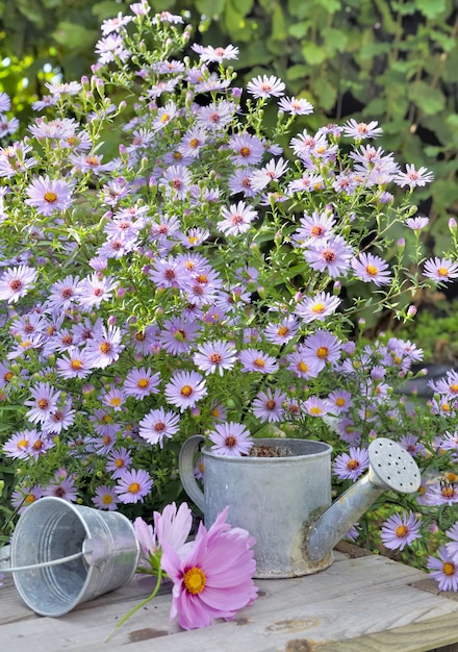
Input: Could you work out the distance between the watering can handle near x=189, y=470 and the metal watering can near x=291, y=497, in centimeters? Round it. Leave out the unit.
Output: 12
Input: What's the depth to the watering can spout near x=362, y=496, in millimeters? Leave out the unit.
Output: 1120
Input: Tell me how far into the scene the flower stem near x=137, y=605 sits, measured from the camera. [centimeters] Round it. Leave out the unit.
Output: 110
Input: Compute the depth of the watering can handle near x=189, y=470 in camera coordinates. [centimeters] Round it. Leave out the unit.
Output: 123
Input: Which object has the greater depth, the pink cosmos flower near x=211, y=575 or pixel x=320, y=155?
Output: pixel x=320, y=155
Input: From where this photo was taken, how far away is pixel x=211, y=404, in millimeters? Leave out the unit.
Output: 1269
